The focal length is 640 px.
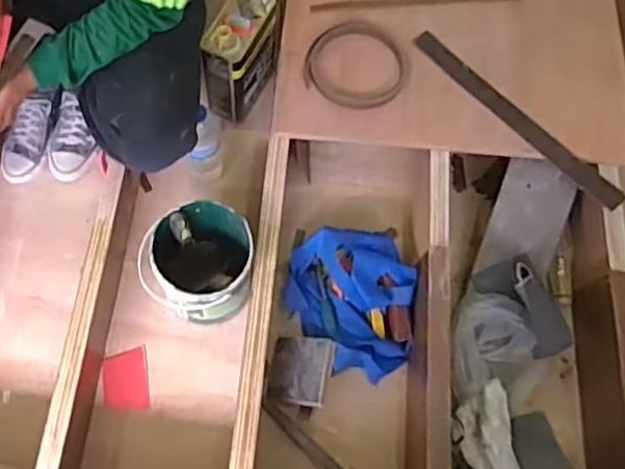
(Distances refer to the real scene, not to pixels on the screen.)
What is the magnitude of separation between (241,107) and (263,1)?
0.228 meters

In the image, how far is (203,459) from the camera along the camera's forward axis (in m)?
1.132

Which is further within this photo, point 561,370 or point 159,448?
point 561,370

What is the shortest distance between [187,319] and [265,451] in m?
0.266

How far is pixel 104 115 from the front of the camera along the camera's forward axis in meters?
0.990

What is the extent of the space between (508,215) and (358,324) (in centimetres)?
33.7

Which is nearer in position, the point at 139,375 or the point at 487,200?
the point at 139,375

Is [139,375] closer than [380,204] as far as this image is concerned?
Yes

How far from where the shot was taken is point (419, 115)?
120.0 cm

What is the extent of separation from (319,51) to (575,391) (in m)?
0.764

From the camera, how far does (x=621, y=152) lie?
1.231 meters

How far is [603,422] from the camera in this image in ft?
3.893

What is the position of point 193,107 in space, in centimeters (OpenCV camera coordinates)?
(-20.0, -21.0, 101.4)

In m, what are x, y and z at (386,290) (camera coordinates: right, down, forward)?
(0.120, 0.097, 1.209)

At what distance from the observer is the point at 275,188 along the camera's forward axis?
116.7cm

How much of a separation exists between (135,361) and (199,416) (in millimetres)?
153

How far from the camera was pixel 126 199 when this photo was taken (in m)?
1.220

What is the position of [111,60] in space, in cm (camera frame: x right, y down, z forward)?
(-33.0, -28.3, 97.7)

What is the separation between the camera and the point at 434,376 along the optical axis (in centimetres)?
108.7

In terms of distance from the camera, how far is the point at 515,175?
4.050 feet

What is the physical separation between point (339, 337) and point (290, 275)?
14.3cm
